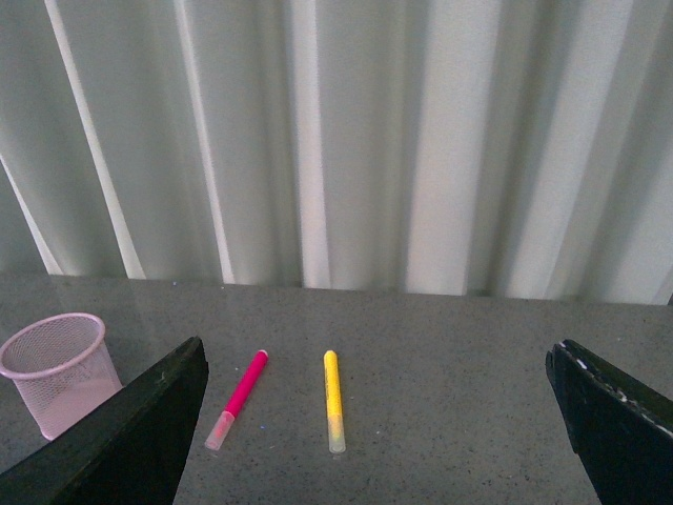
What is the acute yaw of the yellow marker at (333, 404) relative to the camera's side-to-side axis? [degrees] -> 86°.
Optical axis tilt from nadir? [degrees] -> 62°.
